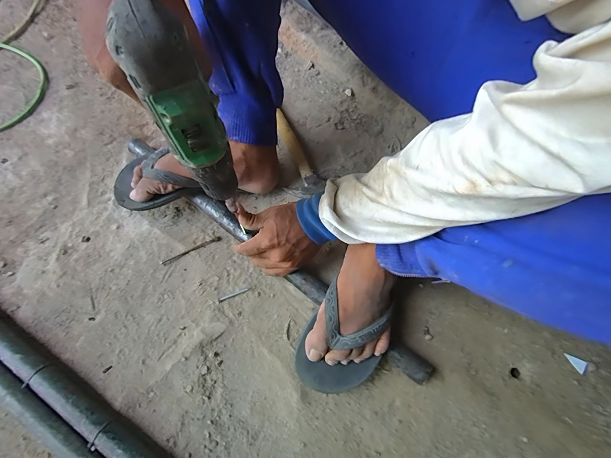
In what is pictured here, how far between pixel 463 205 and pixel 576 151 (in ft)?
0.28

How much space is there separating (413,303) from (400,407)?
0.476 feet

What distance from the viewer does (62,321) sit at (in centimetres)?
43.1

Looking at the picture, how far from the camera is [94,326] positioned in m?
0.43

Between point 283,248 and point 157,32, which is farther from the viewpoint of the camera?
point 283,248

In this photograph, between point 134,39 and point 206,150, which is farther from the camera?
point 206,150

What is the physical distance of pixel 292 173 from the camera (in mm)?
543

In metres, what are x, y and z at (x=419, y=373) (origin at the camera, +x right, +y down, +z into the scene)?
(0.150, 0.191, 0.386)

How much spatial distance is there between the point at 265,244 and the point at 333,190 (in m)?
0.11

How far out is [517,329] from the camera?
17.32 inches

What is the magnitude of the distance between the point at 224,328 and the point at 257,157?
0.860 feet

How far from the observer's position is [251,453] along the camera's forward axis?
1.234 ft

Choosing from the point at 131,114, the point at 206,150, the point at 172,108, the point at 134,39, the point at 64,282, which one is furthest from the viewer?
the point at 131,114

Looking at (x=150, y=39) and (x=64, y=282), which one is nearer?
(x=150, y=39)

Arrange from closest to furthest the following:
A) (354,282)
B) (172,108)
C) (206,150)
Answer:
(172,108)
(206,150)
(354,282)

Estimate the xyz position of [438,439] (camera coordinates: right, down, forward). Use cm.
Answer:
(17.6, 27.8, 38.7)

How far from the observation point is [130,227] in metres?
0.49

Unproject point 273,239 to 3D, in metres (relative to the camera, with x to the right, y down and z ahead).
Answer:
(-0.041, 0.014, 0.377)

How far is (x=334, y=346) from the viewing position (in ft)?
1.19

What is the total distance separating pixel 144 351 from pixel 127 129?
40.9 centimetres

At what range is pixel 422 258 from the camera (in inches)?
12.68

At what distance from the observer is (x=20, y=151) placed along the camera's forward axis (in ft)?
1.74

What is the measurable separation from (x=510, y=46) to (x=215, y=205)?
41.4 cm
